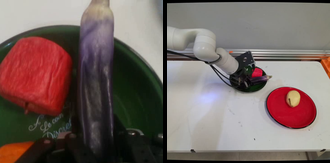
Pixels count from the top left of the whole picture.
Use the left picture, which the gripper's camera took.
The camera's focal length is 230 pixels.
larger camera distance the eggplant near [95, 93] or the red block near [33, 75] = red block
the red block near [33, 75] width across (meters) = 0.068
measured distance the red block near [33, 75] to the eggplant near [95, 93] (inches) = 2.4
